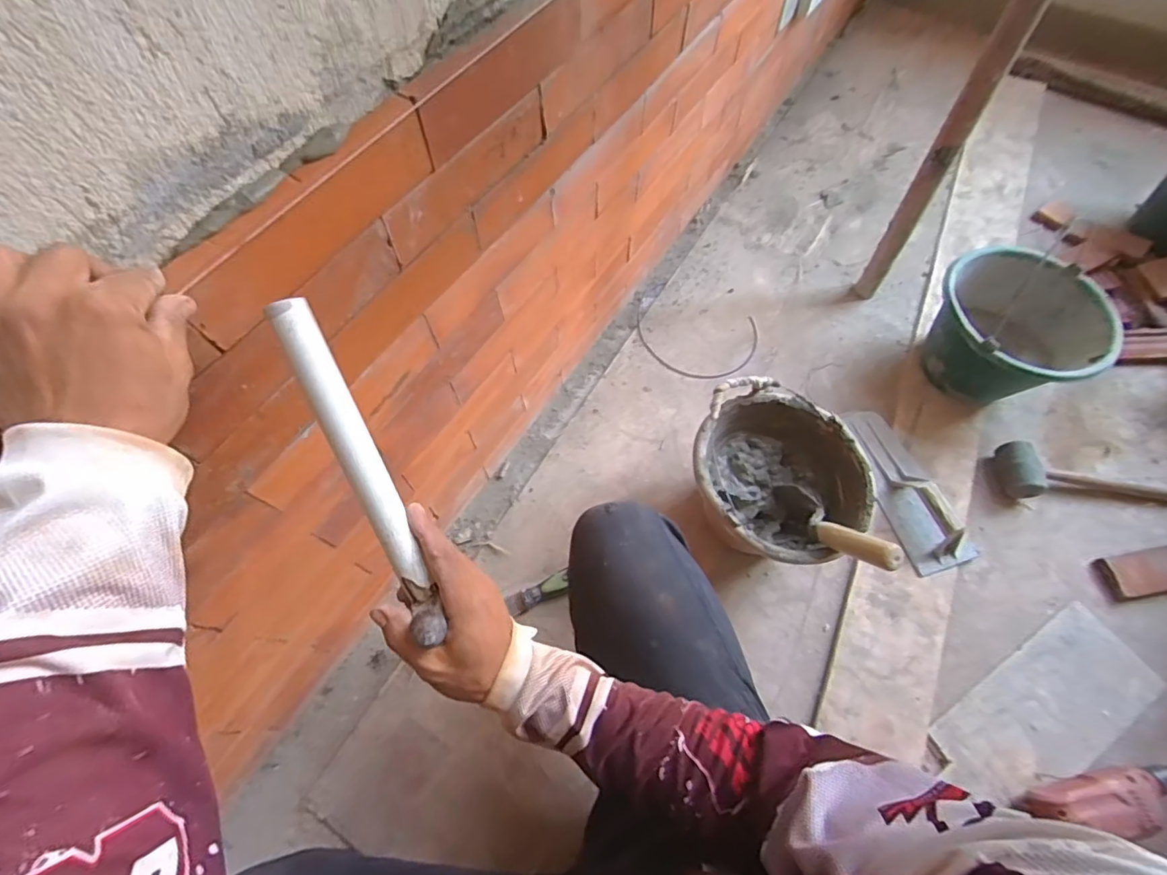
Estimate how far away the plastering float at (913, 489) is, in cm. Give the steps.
Endpoints: (860, 411), (948, 570)
Real size: about 30.6 cm
Size in the image = sqrt((948 - 860)^2 + (570 - 411)^2) = 182 px
Focal length: about 530 px
Distance = focal length * real size / size in the image = 530 * 30.6 / 182 = 89.1 cm
